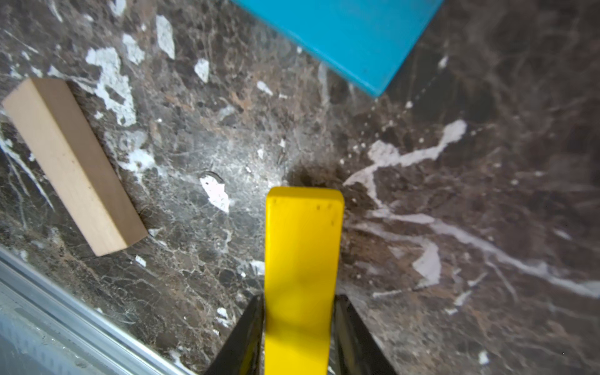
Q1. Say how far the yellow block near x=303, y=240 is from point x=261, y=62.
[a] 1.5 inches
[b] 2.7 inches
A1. [b] 2.7 inches

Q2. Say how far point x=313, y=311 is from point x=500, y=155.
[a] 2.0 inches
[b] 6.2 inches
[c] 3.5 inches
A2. [c] 3.5 inches

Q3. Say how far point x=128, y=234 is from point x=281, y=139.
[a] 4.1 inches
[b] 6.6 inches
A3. [a] 4.1 inches

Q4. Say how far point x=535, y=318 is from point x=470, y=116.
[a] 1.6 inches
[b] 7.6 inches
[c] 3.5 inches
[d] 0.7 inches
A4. [c] 3.5 inches

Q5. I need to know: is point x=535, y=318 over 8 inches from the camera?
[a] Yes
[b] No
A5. [b] No

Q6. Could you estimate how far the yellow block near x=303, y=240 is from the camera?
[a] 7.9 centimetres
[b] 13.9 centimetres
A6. [a] 7.9 centimetres

